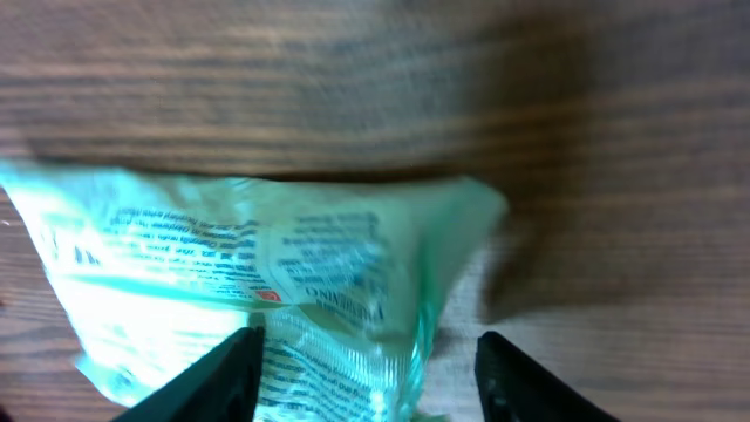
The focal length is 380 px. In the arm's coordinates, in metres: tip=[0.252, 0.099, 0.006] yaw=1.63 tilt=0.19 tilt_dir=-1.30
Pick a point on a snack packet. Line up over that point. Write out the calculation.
Snack packet: at (178, 252)
Going straight down, the gripper lands at: (370, 348)
Gap right in the image ≈ -0.053 m
Gap up in the image ≈ 0.019 m
Image right, in the arm's axes = (cos(yaw), sin(yaw)) = (cos(1.63), sin(1.63)) = (-0.059, 0.998)
Image up, in the arm's axes = (-sin(yaw), cos(yaw)) = (-0.998, -0.059)
Move = gap right * image right + gap up * image up = -0.053 * (-0.059, 0.998) + 0.019 * (-0.998, -0.059) = (-0.016, -0.054) m
Goal = tip + move = (0.252, 0.099) + (-0.016, -0.054) = (0.236, 0.045) m
Length of the move = sqrt((-0.016)^2 + (-0.054)^2) = 0.056 m
Already lined up (within 0.02 m)? 0.056 >= 0.02, so no
